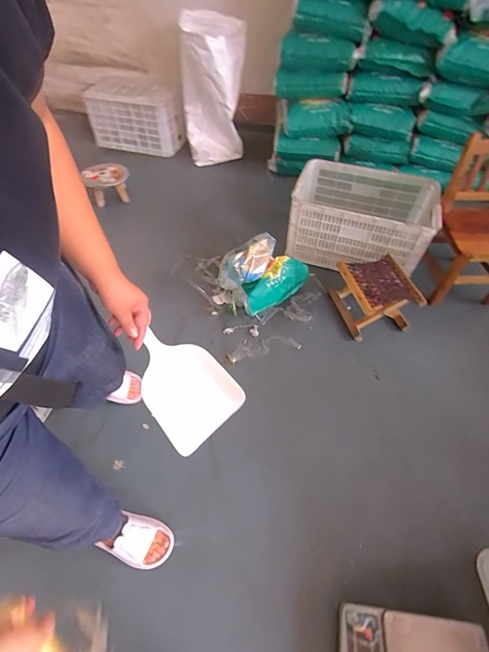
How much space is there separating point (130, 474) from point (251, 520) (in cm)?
40.1

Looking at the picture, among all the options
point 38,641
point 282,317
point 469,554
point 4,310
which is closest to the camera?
point 4,310

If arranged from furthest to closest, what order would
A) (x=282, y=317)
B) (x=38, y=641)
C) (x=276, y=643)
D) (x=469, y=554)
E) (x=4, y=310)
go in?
(x=282, y=317) → (x=469, y=554) → (x=276, y=643) → (x=38, y=641) → (x=4, y=310)

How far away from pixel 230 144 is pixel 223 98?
0.331 meters

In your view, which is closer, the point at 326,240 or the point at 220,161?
the point at 326,240

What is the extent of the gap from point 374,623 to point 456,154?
7.934 ft

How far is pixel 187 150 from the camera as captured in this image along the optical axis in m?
2.488

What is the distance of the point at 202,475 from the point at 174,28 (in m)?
2.635

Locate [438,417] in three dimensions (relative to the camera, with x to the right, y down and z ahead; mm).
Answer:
(687, 324, 1152)

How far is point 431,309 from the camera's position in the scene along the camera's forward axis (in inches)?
56.48

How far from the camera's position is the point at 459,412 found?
117.1cm

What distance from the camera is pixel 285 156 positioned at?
2210mm

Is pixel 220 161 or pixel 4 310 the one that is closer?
pixel 4 310

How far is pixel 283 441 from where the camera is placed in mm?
1039

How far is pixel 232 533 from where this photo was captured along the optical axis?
937 millimetres

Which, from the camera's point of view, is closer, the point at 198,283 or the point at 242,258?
the point at 242,258

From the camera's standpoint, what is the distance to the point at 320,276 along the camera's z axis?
5.607ft

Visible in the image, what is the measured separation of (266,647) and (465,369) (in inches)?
43.91

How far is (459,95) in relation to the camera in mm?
1987

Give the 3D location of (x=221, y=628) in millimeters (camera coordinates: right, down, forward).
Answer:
(-58, 761, 818)

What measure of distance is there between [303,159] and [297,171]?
8.0 centimetres

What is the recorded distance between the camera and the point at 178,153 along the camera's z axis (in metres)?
2.511

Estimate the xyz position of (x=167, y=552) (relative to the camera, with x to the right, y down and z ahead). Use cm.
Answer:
(-20.9, 61.8, 88.8)
